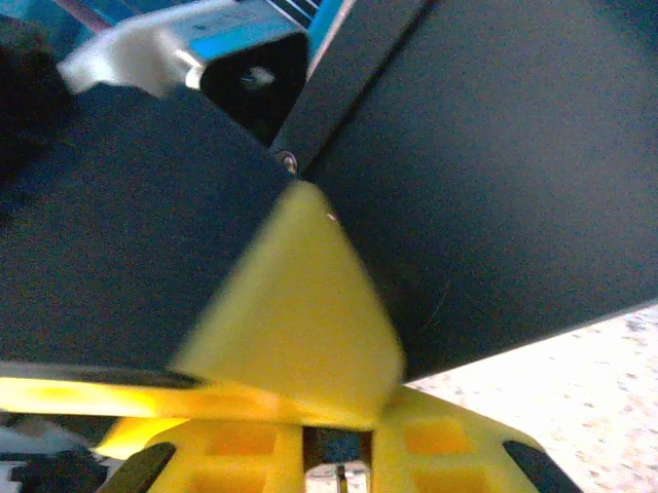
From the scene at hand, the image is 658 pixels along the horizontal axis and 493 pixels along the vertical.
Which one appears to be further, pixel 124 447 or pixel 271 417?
pixel 124 447

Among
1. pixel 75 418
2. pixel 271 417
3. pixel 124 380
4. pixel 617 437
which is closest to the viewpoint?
pixel 124 380

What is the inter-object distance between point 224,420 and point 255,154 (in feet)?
0.149

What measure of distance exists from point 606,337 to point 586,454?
50 millimetres

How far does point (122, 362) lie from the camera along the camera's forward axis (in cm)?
4.4

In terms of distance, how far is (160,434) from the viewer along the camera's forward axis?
0.066 m

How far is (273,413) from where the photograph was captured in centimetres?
6.3

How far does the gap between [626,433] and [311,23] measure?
24.96 inches

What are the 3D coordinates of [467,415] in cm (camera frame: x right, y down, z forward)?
(2.4, 2.9, 7.1)

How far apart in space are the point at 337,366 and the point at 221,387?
0.064ft

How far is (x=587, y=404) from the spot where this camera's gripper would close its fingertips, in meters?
0.138

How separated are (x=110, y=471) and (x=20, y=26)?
0.418 metres

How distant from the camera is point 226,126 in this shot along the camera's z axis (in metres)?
0.066

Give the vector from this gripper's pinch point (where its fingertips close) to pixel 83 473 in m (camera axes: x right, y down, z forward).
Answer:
(-0.214, 0.158, 0.251)

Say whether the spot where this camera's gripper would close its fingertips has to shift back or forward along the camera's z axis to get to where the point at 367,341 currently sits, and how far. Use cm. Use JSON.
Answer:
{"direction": "back", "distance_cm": 2.6}

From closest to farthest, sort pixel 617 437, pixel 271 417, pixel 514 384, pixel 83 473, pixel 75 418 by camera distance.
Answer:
1. pixel 271 417
2. pixel 75 418
3. pixel 617 437
4. pixel 514 384
5. pixel 83 473

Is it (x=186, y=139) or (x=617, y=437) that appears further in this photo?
(x=617, y=437)

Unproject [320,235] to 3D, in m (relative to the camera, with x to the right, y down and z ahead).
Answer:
(-0.002, -0.002, 0.061)

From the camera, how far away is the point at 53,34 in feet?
1.577

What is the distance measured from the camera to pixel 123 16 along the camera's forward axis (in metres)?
0.503

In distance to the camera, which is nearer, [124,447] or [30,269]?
[30,269]

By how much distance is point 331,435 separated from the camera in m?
0.075

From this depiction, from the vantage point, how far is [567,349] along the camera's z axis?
0.184 meters

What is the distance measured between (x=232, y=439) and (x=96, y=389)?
30 millimetres

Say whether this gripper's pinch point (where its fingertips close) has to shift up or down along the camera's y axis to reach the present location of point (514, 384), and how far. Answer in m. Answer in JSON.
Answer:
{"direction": "down", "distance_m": 0.031}

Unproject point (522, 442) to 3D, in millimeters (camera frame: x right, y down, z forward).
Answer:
(30, 30, 62)

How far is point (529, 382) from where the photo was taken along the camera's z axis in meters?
0.192
